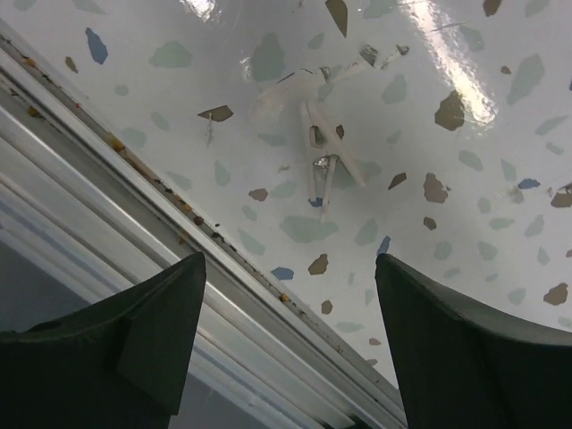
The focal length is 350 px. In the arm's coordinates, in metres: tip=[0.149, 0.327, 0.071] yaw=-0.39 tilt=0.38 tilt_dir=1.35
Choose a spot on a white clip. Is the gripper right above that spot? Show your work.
White clip: pixel (322, 152)
Going straight down, the gripper lands at: (298, 195)
Gap right in the image ~ 0.014 m
Gap up in the image ~ 0.027 m
Image right, in the arm's axes = (cos(yaw), sin(yaw)) = (cos(-0.39), sin(-0.39)) = (0.925, -0.380)
Image up, in the arm's axes = (-sin(yaw), cos(yaw)) = (0.380, 0.925)
Move = gap right * image right + gap up * image up = 0.014 * (0.925, -0.380) + 0.027 * (0.380, 0.925) = (0.023, 0.020) m
Goal = tip + move = (0.149, 0.327) + (0.023, 0.020) = (0.172, 0.347) m
Distance to move = sqrt(0.023**2 + 0.020**2) = 0.030 m
Lined up (within 0.02 m)? 0.030 >= 0.02, so no
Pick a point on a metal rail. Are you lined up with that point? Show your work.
Metal rail: pixel (134, 179)
Going straight down, the gripper lands at: (298, 195)
Gap right in the image ~ -0.099 m
Gap up in the image ~ 0.007 m
Image right, in the arm's axes = (cos(yaw), sin(yaw)) = (cos(-0.39), sin(-0.39)) = (0.925, -0.380)
Image up, in the arm's axes = (-sin(yaw), cos(yaw)) = (0.380, 0.925)
Move = gap right * image right + gap up * image up = -0.099 * (0.925, -0.380) + 0.007 * (0.380, 0.925) = (-0.089, 0.044) m
Goal = tip + move = (0.149, 0.327) + (-0.089, 0.044) = (0.060, 0.371) m
Distance to move = sqrt((-0.089)**2 + 0.044**2) = 0.099 m
Lined up (within 0.02 m)? 0.099 >= 0.02, so no
